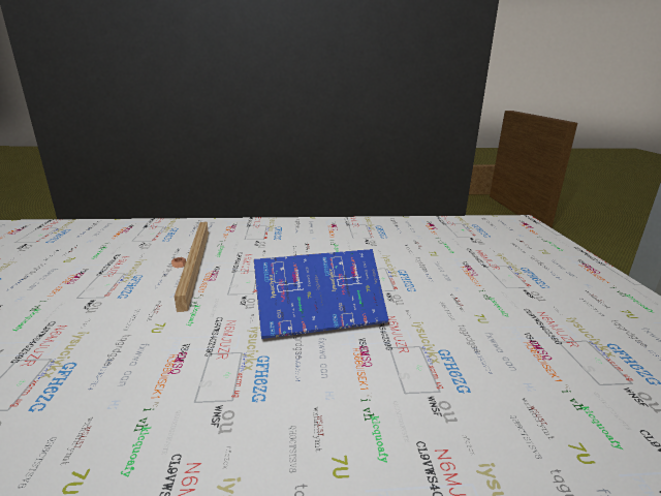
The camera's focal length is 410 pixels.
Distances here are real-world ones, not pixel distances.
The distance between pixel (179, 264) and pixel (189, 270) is 58 mm.
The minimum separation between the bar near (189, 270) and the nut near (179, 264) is 7 mm.
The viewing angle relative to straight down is 67°.
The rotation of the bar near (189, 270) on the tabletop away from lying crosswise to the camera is 80°.
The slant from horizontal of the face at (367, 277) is 42°.
